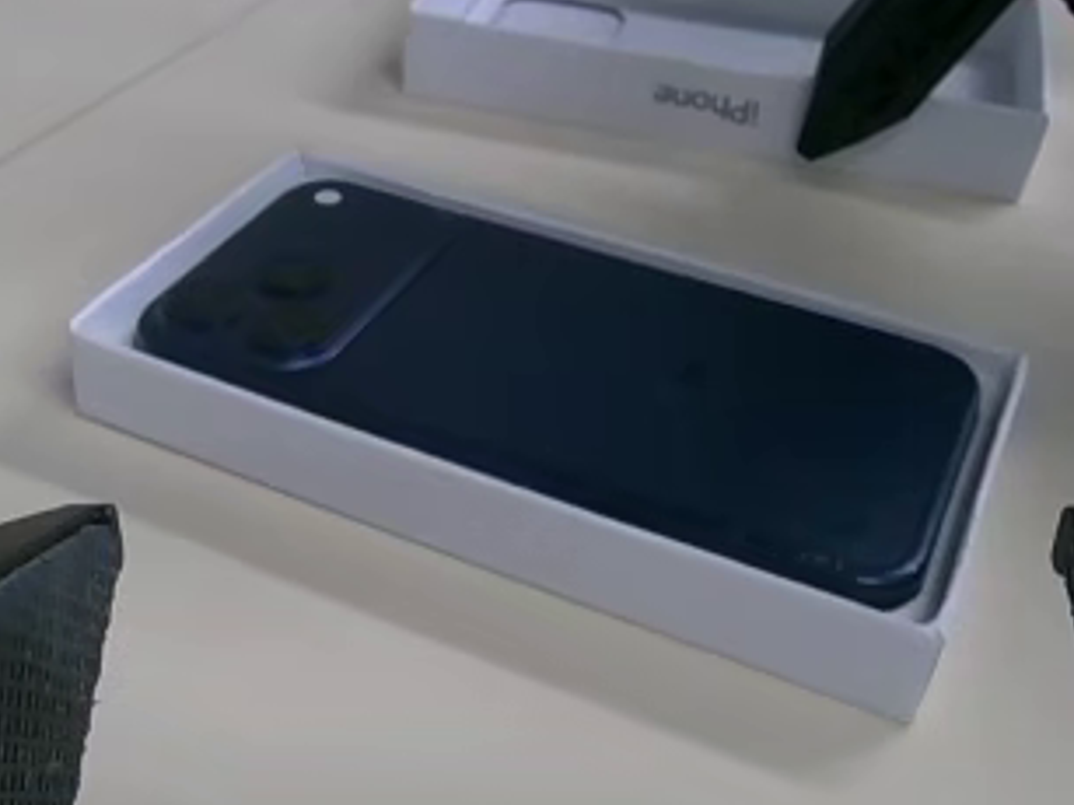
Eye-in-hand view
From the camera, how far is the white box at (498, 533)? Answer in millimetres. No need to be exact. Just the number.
246

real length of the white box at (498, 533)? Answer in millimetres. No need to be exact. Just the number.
174

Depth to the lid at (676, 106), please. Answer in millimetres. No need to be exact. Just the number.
390

